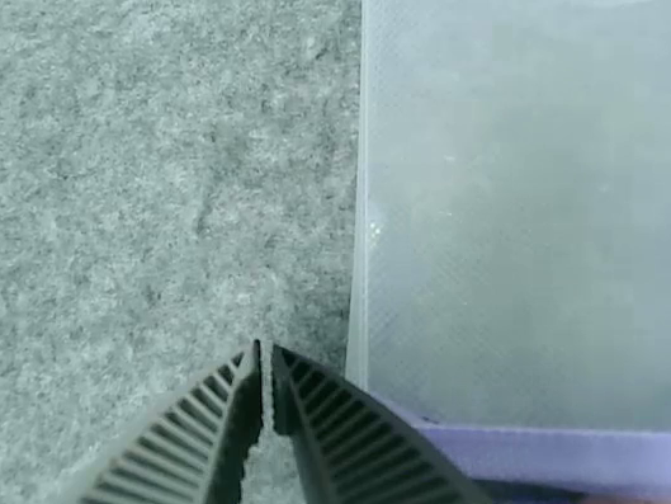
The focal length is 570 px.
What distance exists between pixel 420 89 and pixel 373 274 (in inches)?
2.35

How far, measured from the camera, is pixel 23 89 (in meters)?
0.20

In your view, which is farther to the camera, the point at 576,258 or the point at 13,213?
the point at 13,213

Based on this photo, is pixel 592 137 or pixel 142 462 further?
pixel 592 137

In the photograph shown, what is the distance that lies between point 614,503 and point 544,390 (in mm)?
35

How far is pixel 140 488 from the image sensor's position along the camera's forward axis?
3.37 inches

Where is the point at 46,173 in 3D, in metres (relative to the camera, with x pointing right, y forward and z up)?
(-0.094, 0.184, 0.026)

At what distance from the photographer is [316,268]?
16.3 centimetres

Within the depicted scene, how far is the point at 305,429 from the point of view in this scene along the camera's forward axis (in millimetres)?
102

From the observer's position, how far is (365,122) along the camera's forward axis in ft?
0.58

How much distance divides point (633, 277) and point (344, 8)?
11.9 cm

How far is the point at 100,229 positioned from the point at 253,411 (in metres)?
0.09

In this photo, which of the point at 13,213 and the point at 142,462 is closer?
the point at 142,462

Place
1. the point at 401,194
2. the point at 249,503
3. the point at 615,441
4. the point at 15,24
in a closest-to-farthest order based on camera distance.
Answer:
the point at 615,441 → the point at 249,503 → the point at 401,194 → the point at 15,24

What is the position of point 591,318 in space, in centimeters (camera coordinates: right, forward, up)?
(6.6, 15.1, -1.7)

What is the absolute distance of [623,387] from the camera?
5.70 inches

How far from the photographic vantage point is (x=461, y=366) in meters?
0.15

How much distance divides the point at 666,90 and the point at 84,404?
0.19 meters

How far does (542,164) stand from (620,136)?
0.02 meters

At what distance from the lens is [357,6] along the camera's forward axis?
0.618 ft

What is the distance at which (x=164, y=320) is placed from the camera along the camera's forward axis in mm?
164

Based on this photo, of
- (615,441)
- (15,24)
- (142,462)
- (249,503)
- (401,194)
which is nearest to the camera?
(142,462)

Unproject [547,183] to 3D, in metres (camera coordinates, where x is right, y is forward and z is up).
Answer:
(0.059, 0.163, 0.019)
